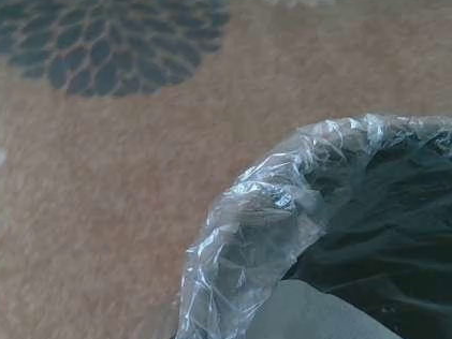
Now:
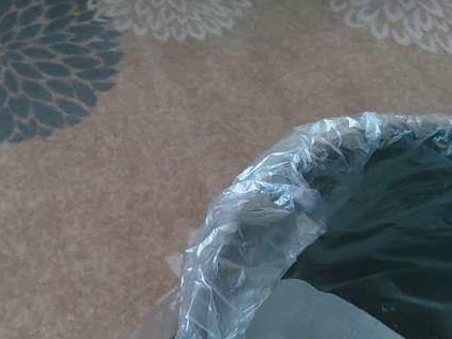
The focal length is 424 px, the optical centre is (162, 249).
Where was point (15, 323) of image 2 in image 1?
[111, 277]
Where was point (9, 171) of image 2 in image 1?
[110, 124]
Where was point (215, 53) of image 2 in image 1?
[326, 22]
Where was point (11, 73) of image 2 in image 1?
[116, 26]
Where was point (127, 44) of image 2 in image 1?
[234, 6]
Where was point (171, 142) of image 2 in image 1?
[276, 111]
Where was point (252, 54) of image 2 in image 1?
[366, 26]
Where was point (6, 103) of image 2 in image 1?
[111, 56]
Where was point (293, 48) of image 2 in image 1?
[411, 24]
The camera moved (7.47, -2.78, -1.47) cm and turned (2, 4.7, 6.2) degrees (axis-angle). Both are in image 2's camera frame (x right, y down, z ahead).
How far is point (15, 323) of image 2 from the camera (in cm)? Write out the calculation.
Same point in image 1: (111, 277)
Lens distortion: small
With the camera's turn undone = (111, 277) rotated by (-2, -4.7, -6.2) degrees = (79, 300)
Shift in x = 79 − 15 = 64 px
Pixels from centre = 79 − 162 = -83 px
Depth = (focal length × move right − pixels from centre × move ahead) / shift = (424 × 7.47 − (-83) × (-1.47)) / 64 = (3167.28 − 122.01) / 64 = 3045.27 / 64 = 47.6 cm
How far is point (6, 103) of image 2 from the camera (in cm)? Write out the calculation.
Same point in image 1: (111, 56)
Lens distortion: small
With the camera's turn undone = (111, 56) rotated by (-2, -4.7, -6.2) degrees = (56, 79)
Shift in x = 56 − 6 = 50 px
Pixels from centre = 56 − 162 = -106 px
Depth = (focal length × move right − pixels from centre × move ahead) / shift = (424 × 7.47 − (-106) × (-1.47)) / 50 = (3167.28 − 155.82) / 50 = 3011.46 / 50 = 60.2 cm
